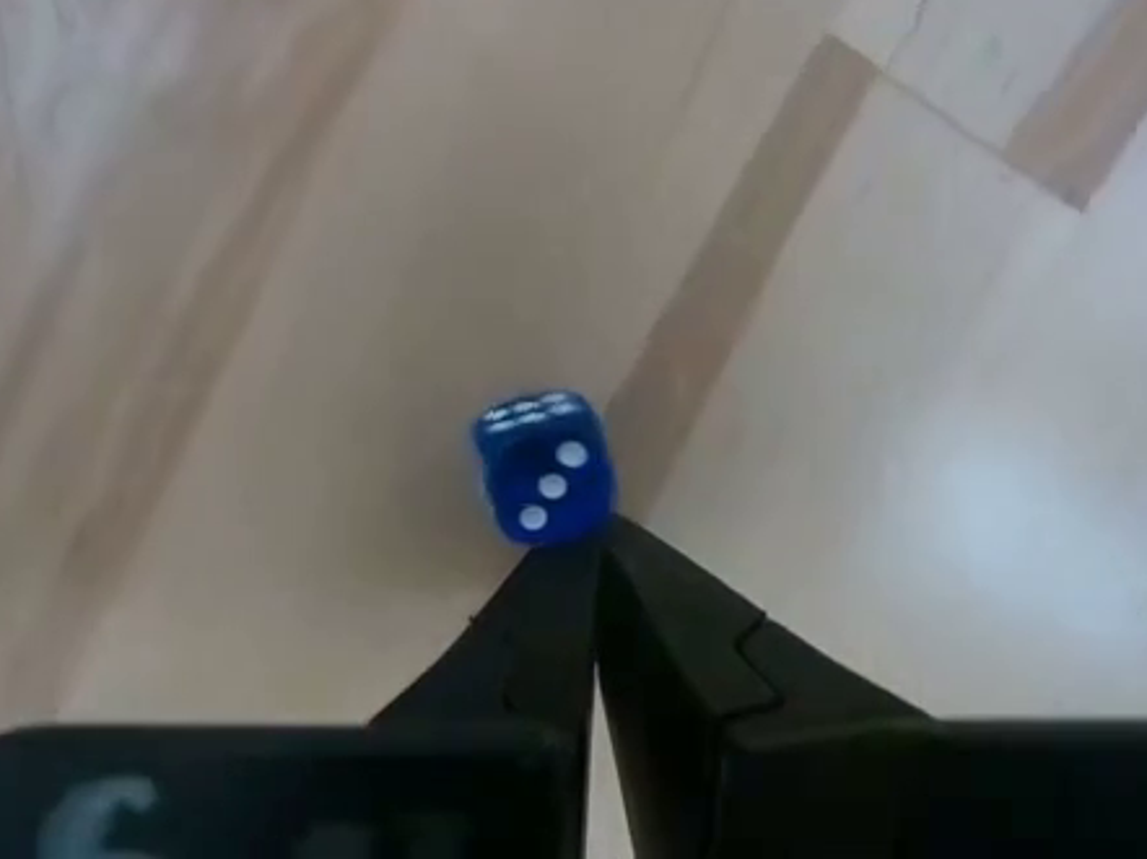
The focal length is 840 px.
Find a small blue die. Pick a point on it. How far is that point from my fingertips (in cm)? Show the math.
Where the fingertips would meet: at (597, 547), depth ≈ 11.0 cm
Small blue die: at (564, 520), depth ≈ 9.5 cm
Forward = object depth - fingertip depth = 9.5 - 11.0 = -1.5 cm
Right of the fingertips ≈ -0.5 cm
Down from the fingertips ≈ -0.6 cm
Distance = √(forward² + right² + down²) = √((-1.5)² + (-0.5)² + (-0.6)²) = 1.7 cm
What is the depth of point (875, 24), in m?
0.095
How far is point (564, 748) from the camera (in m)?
0.036
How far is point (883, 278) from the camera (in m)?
0.103
